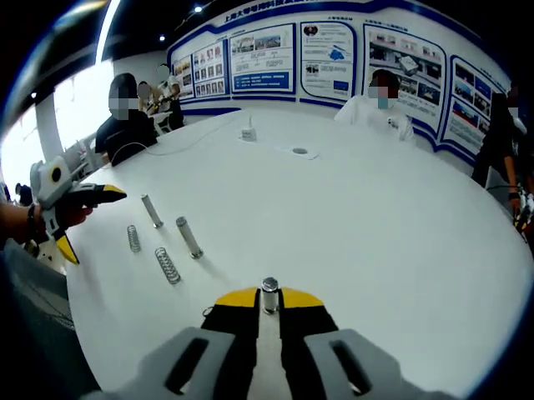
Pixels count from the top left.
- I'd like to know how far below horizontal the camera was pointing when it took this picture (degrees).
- approximately 38 degrees
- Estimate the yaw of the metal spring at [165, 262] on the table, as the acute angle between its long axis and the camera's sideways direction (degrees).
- approximately 44 degrees
